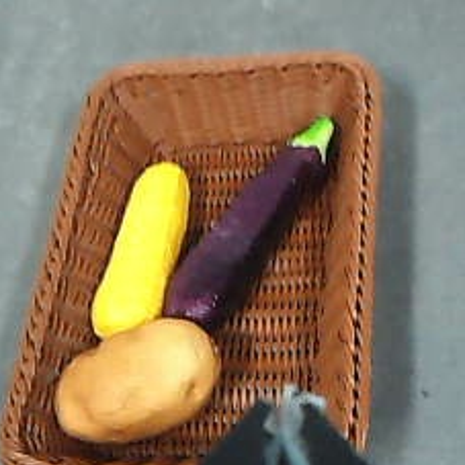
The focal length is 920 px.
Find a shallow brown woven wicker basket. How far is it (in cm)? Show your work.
Position in the image: (273, 334)
Edge pixels: (41, 266), (371, 279)
Size in pixels = √((371 − 41)² + (279 − 266)²) = 330 px
Actual size ≈ 18.7 cm
Depth = focal length × actual size ÷ size in pixels = 920 × 18.7 ÷ 330 = 52.1 cm
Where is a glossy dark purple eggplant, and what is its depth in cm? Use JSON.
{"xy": [252, 234], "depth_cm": 54.2}
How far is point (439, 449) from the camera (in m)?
0.505
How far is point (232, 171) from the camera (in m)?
0.616
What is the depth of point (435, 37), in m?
0.668
